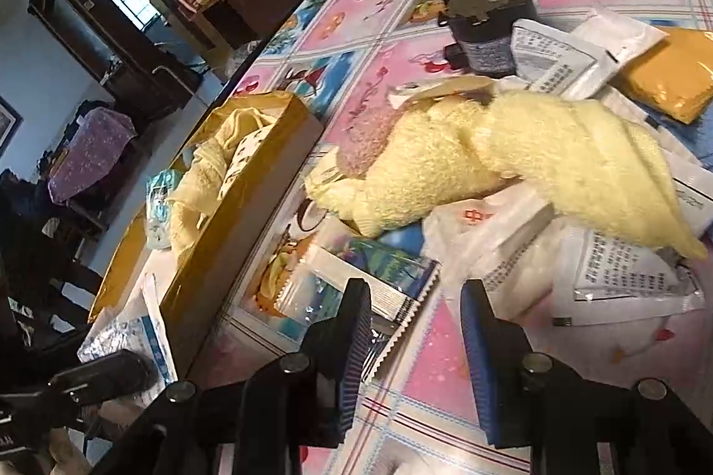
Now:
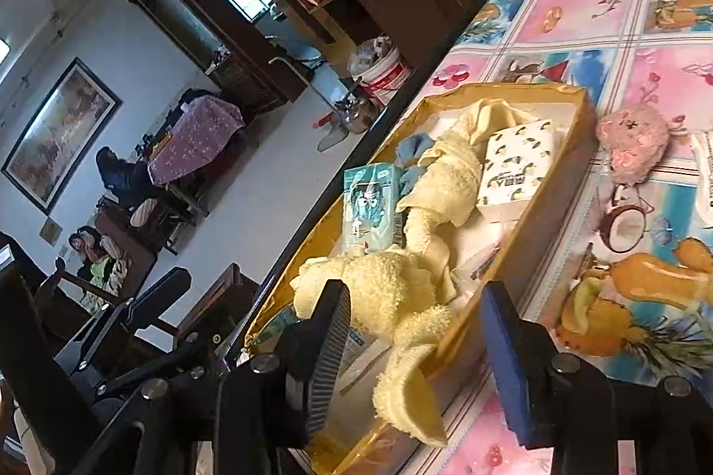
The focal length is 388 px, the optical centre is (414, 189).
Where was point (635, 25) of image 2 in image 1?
[392, 23]
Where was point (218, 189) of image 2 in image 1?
[117, 201]
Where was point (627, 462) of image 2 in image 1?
hidden
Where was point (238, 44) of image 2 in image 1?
[128, 53]
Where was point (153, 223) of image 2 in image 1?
[59, 242]
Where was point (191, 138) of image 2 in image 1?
[87, 152]
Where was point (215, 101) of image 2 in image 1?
[108, 112]
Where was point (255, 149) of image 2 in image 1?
[148, 158]
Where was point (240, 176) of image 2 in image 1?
[135, 187]
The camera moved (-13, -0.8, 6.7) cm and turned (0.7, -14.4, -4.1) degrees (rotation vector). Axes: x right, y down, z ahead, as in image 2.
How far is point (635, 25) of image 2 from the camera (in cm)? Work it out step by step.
In image 1: (392, 23)
Lens distortion: too large to triangulate
Depth: about 30.7 cm
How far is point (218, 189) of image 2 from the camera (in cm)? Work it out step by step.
In image 1: (117, 201)
Lens distortion: too large to triangulate
Depth: about 356.2 cm
